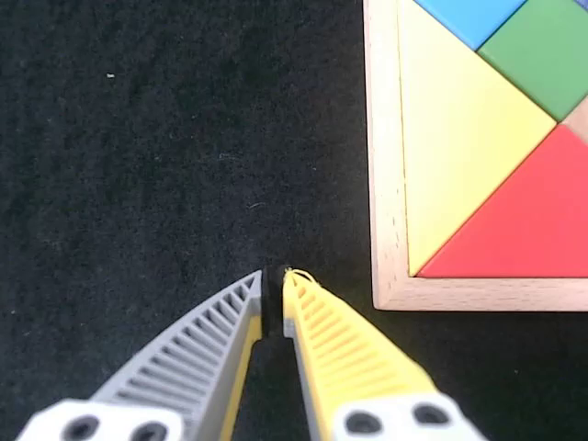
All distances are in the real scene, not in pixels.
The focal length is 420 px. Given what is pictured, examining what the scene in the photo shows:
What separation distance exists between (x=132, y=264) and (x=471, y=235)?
0.361ft

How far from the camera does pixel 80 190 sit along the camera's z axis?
144 mm

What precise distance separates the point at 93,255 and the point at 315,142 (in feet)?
0.276

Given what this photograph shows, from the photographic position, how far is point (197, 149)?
14.4 cm

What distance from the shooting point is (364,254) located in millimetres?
138

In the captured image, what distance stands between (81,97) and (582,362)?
188mm

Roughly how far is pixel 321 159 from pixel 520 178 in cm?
6.3

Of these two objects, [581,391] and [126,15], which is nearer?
[581,391]

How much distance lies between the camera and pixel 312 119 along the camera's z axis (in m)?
0.144

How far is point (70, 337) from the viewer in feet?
0.452

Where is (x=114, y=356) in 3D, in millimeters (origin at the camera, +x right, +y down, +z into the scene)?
(-55, 46, 137)

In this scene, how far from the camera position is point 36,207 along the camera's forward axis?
144 millimetres

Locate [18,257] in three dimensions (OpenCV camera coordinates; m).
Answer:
(-0.090, 0.014, 0.142)

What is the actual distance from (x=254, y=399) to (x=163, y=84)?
0.361ft

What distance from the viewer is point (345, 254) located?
5.43 inches

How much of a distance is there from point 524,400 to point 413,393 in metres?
0.078

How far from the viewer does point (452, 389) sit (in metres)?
0.132

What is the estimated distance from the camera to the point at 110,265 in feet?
0.460

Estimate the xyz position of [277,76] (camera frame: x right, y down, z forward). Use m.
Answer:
(-0.003, -0.048, 0.146)
